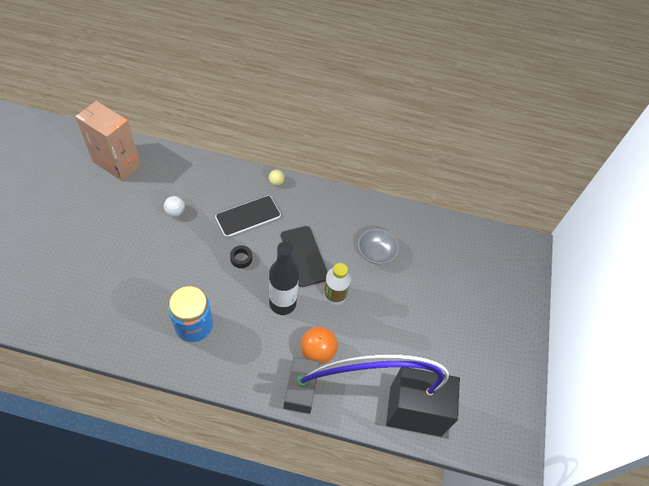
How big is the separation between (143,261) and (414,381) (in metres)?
0.657

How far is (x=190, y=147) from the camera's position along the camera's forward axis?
1499 millimetres

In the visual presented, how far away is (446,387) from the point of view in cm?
108.1

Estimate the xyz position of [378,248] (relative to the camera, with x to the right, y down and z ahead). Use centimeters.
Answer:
(12.8, 1.3, 137.6)

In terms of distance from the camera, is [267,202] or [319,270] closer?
[319,270]

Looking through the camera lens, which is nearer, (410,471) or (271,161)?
(410,471)

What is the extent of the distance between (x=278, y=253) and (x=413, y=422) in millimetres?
413

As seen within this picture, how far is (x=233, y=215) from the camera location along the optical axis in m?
1.389

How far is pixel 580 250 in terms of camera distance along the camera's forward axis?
1.237 metres

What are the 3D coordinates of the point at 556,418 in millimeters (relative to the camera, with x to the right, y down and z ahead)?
(456, 346, 1143)

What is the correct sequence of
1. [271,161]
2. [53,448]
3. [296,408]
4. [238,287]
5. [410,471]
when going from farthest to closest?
[271,161], [410,471], [238,287], [296,408], [53,448]

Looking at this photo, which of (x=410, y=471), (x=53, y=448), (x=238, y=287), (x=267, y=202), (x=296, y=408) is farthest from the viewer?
(x=410, y=471)

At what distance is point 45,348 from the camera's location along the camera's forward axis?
1188mm

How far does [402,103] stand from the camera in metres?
2.864

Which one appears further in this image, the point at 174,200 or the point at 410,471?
the point at 410,471

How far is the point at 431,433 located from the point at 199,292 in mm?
540

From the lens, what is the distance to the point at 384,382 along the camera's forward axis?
3.957 ft

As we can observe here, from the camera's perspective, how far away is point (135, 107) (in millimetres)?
2710

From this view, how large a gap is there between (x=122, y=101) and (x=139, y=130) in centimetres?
20.5

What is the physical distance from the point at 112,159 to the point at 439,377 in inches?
35.23

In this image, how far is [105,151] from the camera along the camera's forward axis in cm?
134.9

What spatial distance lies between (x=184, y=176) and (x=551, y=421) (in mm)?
1002

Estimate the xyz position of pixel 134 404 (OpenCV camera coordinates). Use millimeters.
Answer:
(-651, 554, 1986)
